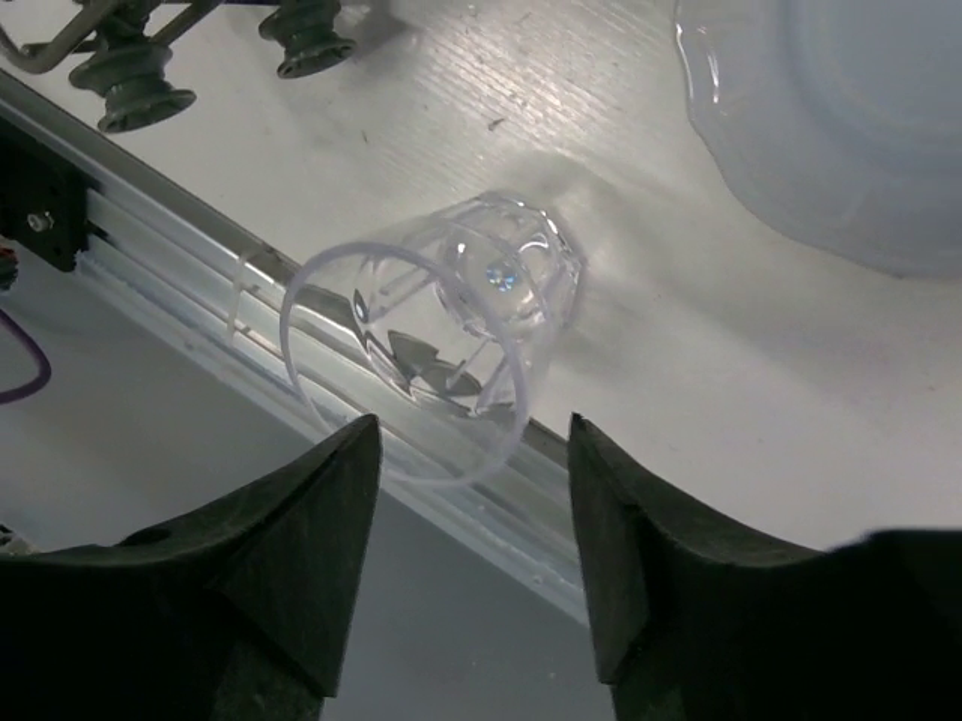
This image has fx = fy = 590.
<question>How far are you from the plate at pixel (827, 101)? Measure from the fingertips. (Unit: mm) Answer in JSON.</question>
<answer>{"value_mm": 142}</answer>
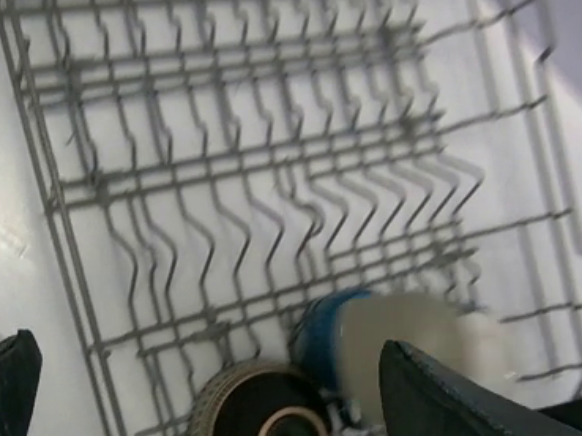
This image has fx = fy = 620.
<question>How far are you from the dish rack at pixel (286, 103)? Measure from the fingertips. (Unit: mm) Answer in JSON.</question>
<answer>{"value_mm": 404}</answer>
